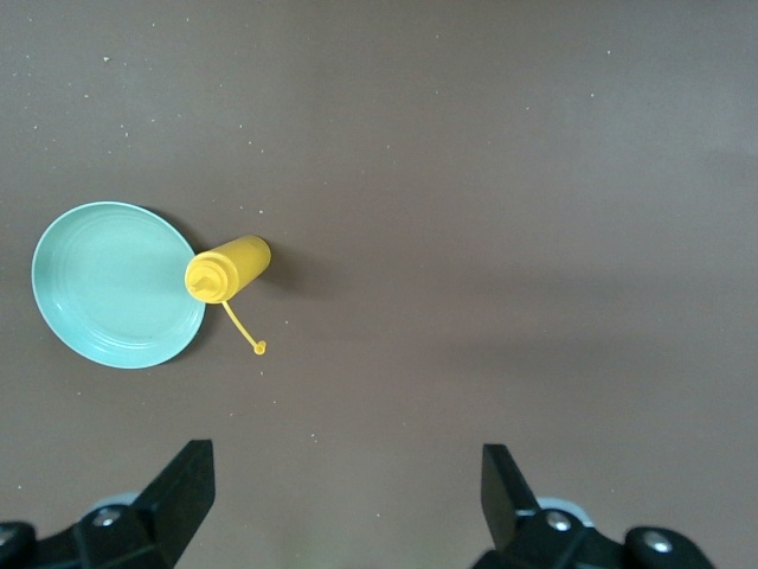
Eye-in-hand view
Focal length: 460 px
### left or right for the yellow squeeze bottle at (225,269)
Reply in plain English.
Left, no doubt.

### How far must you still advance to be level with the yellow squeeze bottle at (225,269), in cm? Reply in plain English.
Estimated 24.2 cm.

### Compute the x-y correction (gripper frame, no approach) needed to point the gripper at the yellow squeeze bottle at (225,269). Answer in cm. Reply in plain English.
Move the gripper 12.3 cm to the left and 4.7 cm up.

